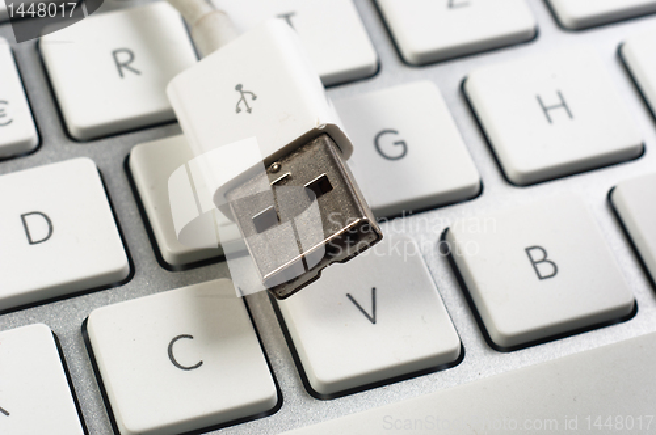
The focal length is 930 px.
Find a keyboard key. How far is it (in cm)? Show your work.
Location: (539, 271)
Opposite edges: (448, 245), (633, 296)
Size in the image = sqrt((633 - 448)^2 + (296 - 245)^2) = 192 px
Actual size: about 2.0 cm
Distance from the camera = focal length * actual size / size in the image = 930 * 2.0 / 192 = 9.7 cm
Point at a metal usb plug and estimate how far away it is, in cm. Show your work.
Location: (302, 216)
Opposite edges: (264, 284), (340, 152)
Size in the image = sqrt((340 - 264)^2 + (284 - 152)^2) = 152 px
Actual size: about 1.4 cm
Distance from the camera = focal length * actual size / size in the image = 930 * 1.4 / 152 = 8.6 cm
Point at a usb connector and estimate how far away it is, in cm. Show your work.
Location: (273, 159)
Opposite edges: (234, 41), (315, 279)
Size in the image = sqrt((315 - 234)^2 + (279 - 41)^2) = 251 px
Actual size: about 2.4 cm
Distance from the camera = focal length * actual size / size in the image = 930 * 2.4 / 251 = 8.9 cm
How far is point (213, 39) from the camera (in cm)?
10.0
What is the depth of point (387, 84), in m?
0.109
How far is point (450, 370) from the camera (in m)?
0.095
